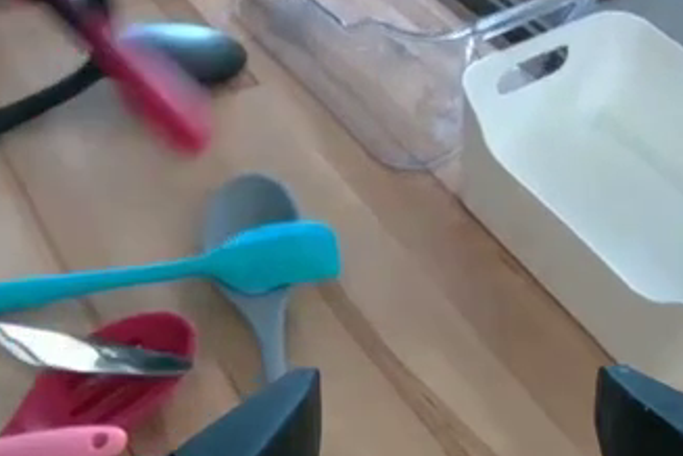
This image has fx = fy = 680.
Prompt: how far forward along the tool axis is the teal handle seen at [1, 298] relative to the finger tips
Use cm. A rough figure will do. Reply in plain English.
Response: The teal handle seen at [1, 298] lies ahead of the gripper tips, along the gripper axis, by 22 centimetres.

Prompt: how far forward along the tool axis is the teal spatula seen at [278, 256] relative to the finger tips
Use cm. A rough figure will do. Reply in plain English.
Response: The teal spatula seen at [278, 256] lies ahead of the gripper tips, along the gripper axis, by 23 centimetres.

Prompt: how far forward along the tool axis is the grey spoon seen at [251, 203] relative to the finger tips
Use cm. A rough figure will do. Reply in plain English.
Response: The grey spoon seen at [251, 203] lies ahead of the gripper tips, along the gripper axis, by 27 centimetres.

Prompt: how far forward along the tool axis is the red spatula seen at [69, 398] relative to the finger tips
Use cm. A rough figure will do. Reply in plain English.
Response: The red spatula seen at [69, 398] lies ahead of the gripper tips, along the gripper axis, by 18 centimetres.

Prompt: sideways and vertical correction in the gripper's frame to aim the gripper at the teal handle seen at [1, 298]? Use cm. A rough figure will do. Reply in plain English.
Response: To line the gripper up with the teal handle seen at [1, 298] in its own frame, it should move 22 centimetres left and 7 centimetres down.

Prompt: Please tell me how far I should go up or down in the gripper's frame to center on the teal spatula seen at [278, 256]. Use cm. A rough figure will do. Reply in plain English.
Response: The up/down offset of the teal spatula seen at [278, 256] from the tool axis, in gripper coordinates, is 5 centimetres down.

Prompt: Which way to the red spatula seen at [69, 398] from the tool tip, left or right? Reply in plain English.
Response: In this image, the red spatula seen at [69, 398] sits on the gripper's left.

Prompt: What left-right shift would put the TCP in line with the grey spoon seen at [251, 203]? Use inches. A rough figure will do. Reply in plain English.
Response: Seen from the wrist camera, the grey spoon seen at [251, 203] is offset from the fingertips by 4 inches left.

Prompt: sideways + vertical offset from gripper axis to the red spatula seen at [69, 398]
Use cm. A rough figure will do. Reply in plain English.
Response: The in-plane displacement from the gripper axis to the red spatula seen at [69, 398] amounts to 17 centimetres left and 10 centimetres down.

